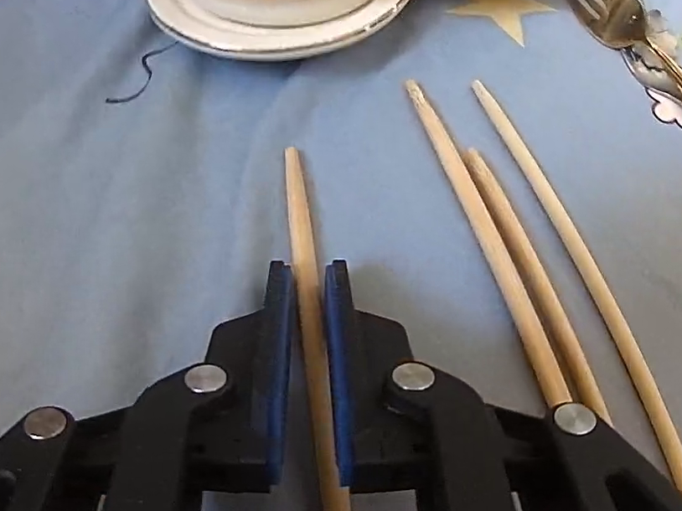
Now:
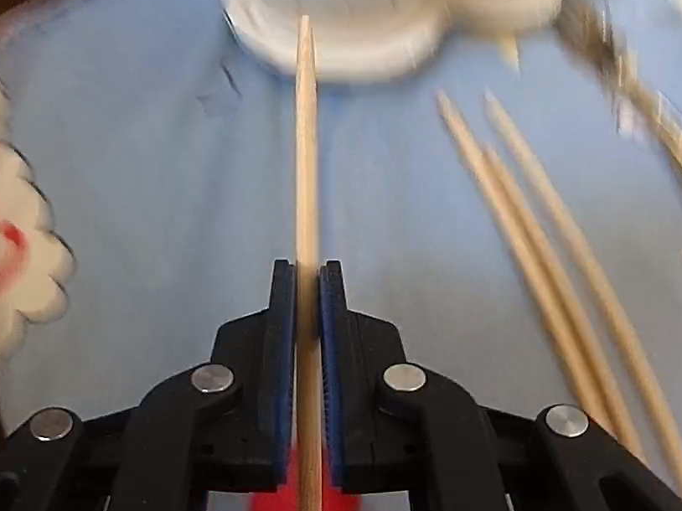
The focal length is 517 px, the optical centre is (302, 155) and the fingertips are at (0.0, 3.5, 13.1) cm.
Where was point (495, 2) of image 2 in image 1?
out of view
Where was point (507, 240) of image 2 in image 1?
[484, 251]
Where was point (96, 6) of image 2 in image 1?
out of view
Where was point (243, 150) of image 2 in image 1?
[140, 150]
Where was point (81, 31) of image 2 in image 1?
out of view
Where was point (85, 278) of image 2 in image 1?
out of view
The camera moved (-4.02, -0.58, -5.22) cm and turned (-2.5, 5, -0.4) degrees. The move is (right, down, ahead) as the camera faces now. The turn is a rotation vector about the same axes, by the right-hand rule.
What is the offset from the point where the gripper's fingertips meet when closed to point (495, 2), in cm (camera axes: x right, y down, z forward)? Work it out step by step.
Same point in image 1: out of view, so can't triangulate
Estimated depth ≈ 23.4 cm
Right of the camera ≈ 9.5 cm
Down from the camera ≈ -7.5 cm
From the fingertips = (right, down, depth) - fingertips = (9.5, -7.5, 23.4) - (0.0, 3.5, 13.1) = (9.5, -11.0, 10.3) cm
Between the fingers? no
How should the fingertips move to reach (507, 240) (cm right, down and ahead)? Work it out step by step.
Same point in image 1: (484, 251)
Lens distortion: large, but it mostly cancels out here
Corrected for the turn = (484, 251) rotated by (2.5, -5, 0.4) degrees = (433, 227)
Shift in x = 433 - 507 = -74 px
Pixels from centre = 433 - 302 = 131 px
Depth = (focal length × move right - pixels from centre × move ahead) / shift = (517 × (-4.02) - 131 × (-5.22)) / (-74) = (-2078.34 - (-683.82)) / (-74) = -1394.52 / (-74) = 18.8 cm
Right of the camera ≈ 8.0 cm
Down from the camera ≈ 3.3 cm
From the fingertips = (right, down, depth) - fingertips = (8.0, 3.3, 18.8) - (0.0, 3.5, 13.1) = (8.0, -0.2, 5.7) cm
Between the fingers? no
